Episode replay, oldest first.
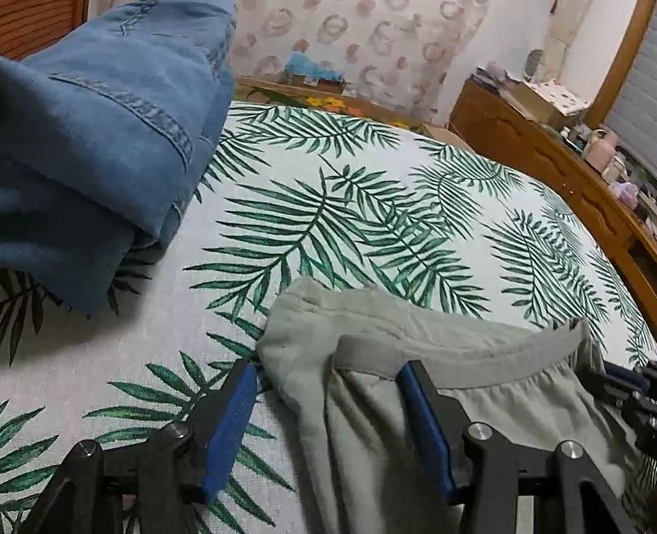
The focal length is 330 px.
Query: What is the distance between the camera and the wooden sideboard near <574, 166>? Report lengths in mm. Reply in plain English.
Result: The distance from the camera to the wooden sideboard near <574, 166> comes out to 1254 mm.
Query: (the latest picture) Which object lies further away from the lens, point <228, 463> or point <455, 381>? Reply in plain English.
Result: When point <228, 463> and point <455, 381> are compared by camera distance, the farther is point <455, 381>.
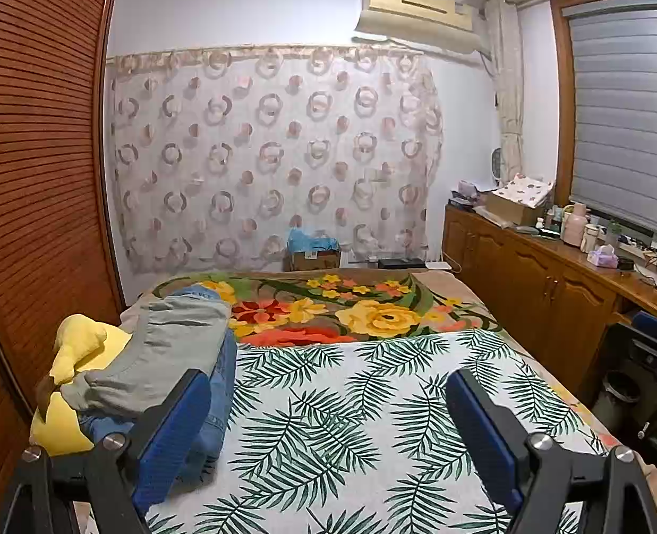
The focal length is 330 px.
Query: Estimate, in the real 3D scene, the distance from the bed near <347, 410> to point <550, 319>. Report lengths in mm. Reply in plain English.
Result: The bed near <347, 410> and point <550, 319> sit about 1601 mm from each other.
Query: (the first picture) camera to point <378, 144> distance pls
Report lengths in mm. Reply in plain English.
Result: The distance from the camera to point <378, 144> is 338 mm.
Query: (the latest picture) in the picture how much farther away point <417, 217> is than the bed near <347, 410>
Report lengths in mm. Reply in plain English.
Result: Depth-wise, point <417, 217> exceeds the bed near <347, 410> by 2019 mm.
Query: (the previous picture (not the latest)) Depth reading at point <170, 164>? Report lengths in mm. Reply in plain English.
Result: From the lens, point <170, 164> is about 121 mm away.
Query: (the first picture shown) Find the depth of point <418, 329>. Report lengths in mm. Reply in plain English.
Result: The camera sees point <418, 329> at a depth of 155 mm.
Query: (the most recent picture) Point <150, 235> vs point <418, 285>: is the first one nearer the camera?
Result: No
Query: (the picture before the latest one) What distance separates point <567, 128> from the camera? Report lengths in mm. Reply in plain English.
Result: As far as I can tell, point <567, 128> is 1479 mm from the camera.
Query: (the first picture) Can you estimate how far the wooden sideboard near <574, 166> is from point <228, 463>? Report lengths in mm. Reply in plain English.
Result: Between point <228, 463> and the wooden sideboard near <574, 166>, the distance is 1821 mm.
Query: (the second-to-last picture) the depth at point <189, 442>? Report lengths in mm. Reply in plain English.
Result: The distance from the camera to point <189, 442> is 70 mm.
